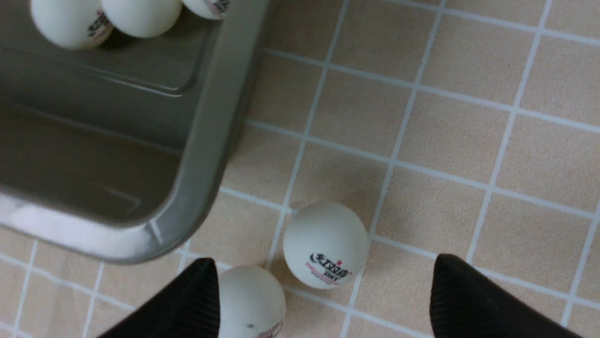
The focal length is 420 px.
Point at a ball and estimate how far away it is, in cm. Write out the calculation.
Pixel: (326, 236)
Endpoints: (287, 264), (364, 226)
Size in the image = √((364 - 287)² + (264 - 226)²) = 86 px
Actual size ≈ 3.9 cm
Distance from the camera = focal length × actual size / size in the image = 420 × 3.9 / 86 = 19.0 cm
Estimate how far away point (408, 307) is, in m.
0.214
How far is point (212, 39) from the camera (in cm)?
23.7
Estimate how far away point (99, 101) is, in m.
0.250
